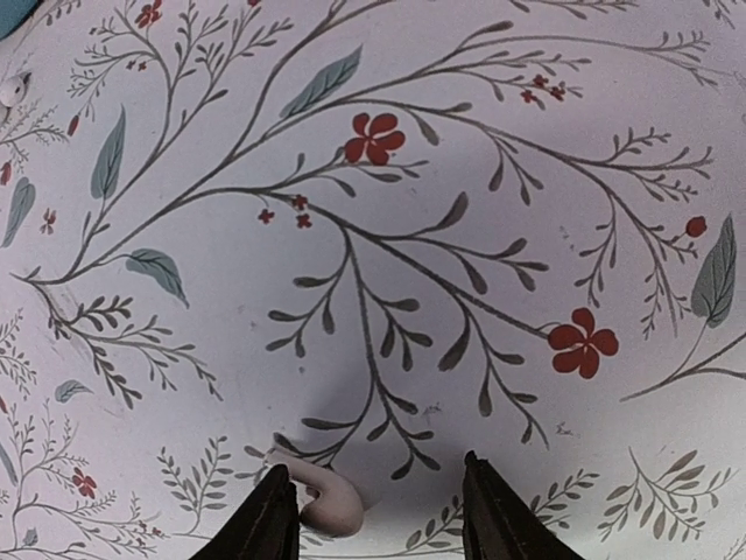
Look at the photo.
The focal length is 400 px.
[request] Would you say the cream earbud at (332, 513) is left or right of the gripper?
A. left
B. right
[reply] A.
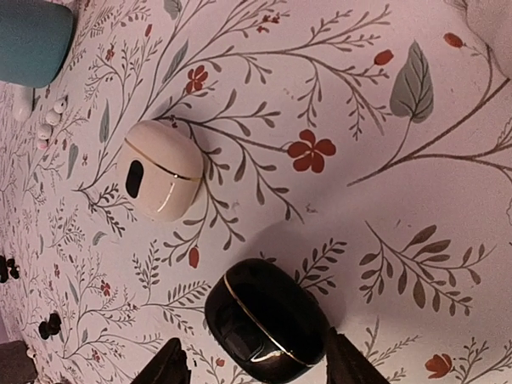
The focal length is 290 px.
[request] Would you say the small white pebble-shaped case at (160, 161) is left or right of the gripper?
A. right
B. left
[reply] B.
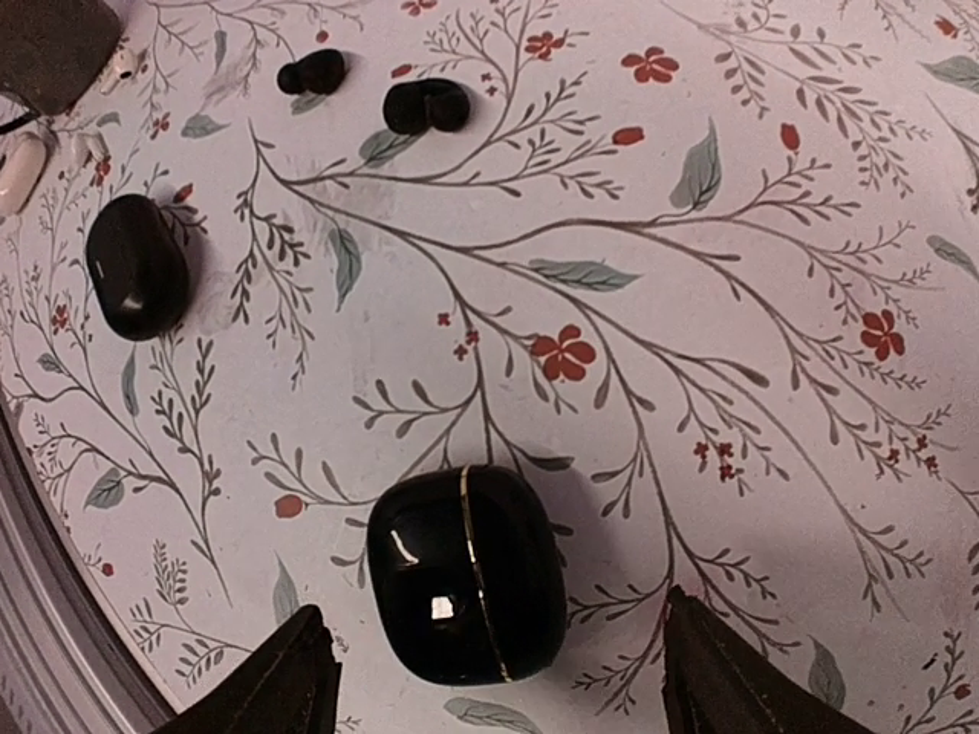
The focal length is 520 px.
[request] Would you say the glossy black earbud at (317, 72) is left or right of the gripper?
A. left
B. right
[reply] A.
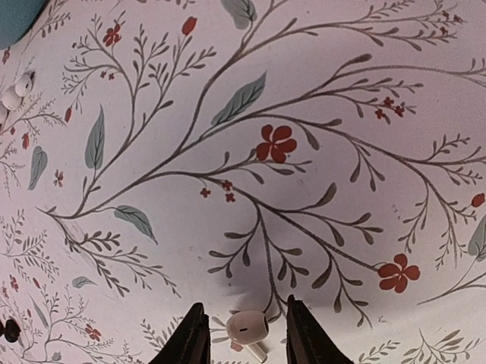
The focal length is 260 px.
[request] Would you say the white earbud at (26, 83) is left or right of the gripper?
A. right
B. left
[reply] B.
